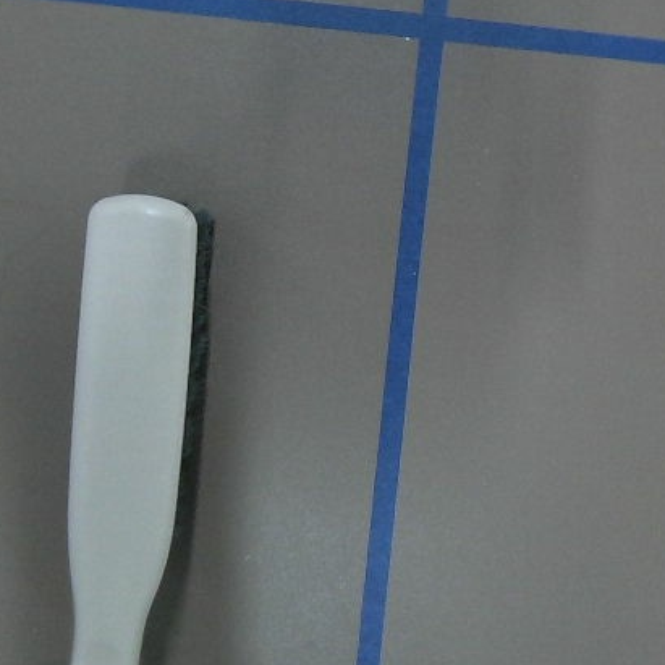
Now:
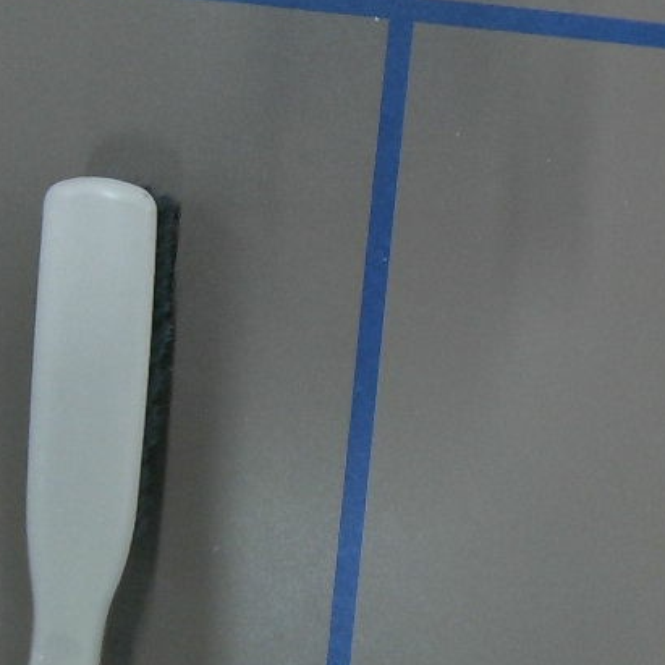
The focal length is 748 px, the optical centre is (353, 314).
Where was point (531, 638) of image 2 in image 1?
[557, 647]
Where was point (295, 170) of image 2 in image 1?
[326, 186]
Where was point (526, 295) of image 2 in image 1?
[553, 309]
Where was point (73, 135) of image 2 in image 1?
[110, 151]
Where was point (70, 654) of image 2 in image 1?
[110, 661]
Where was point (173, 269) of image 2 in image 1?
[207, 282]
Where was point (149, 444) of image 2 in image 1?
[182, 454]
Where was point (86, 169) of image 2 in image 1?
[124, 185]
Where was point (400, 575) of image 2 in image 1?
[428, 584]
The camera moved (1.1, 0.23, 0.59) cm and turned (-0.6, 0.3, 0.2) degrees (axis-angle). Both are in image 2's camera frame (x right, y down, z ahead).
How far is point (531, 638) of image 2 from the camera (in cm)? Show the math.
Match in image 1: (557, 647)
Lens distortion: small
Without the rotation = (557, 647) rotated by (0.6, -0.3, -0.2) degrees = (553, 636)
Shift in x = 553 - 531 = 22 px
Pixels from centre = 553 - 353 = 200 px
Depth = (focal length * move right - pixels from centre * move ahead) / shift = (748 * 1.1 - 200 * 0.59) / 22 = (822.8 - 118) / 22 = 704.8 / 22 = 32.0 cm
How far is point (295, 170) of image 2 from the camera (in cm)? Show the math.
Match in image 1: (326, 186)
Lens distortion: small
Without the rotation = (326, 186) rotated by (0.6, -0.3, -0.2) degrees = (322, 178)
Shift in x = 322 - 295 = 27 px
Pixels from centre = 322 - 353 = -31 px
Depth = (focal length * move right - pixels from centre * move ahead) / shift = (748 * 1.1 - (-31) * 0.59) / 27 = (822.8 - (-18.29)) / 27 = 841.09 / 27 = 31.2 cm
